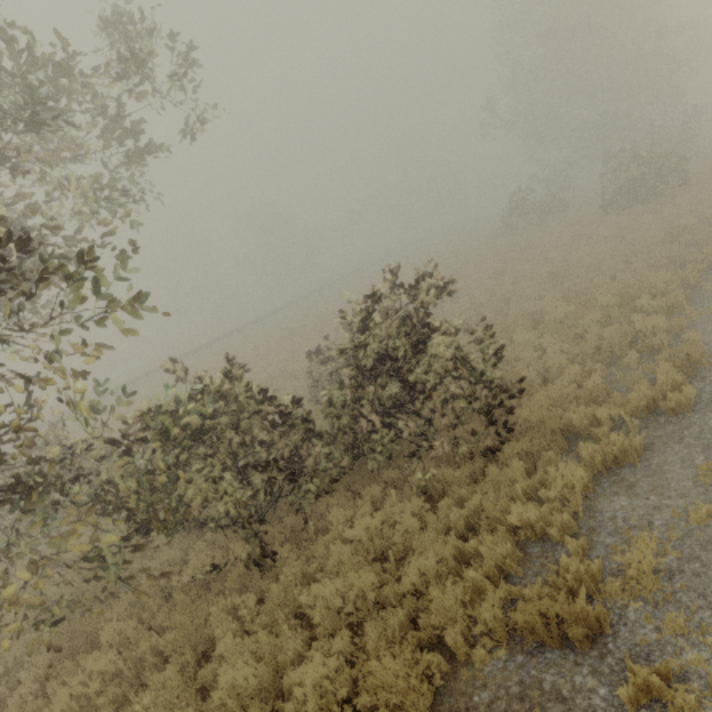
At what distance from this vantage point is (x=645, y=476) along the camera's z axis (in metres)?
7.17

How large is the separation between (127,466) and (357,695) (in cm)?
443

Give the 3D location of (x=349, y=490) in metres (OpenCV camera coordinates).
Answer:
(-0.13, 2.75, 10.58)

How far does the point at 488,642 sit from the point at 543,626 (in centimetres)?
64

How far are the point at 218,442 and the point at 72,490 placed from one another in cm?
207

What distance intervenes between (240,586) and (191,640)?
1074mm

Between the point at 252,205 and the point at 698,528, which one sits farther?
the point at 252,205

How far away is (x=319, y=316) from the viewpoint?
113 ft

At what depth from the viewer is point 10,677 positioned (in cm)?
876

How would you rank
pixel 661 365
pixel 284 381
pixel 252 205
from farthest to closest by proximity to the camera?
pixel 252 205 → pixel 284 381 → pixel 661 365

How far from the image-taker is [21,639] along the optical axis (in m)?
8.90

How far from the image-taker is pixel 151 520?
7.16 metres

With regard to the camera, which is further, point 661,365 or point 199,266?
point 199,266

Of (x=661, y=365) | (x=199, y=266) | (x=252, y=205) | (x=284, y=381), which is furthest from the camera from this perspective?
(x=199, y=266)

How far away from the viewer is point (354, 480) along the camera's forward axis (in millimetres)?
9890

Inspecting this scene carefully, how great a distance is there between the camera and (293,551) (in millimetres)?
8693

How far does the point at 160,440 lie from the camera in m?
7.81

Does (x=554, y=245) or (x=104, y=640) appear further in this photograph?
(x=554, y=245)

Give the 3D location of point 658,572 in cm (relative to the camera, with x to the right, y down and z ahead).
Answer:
(330, 235, 563)
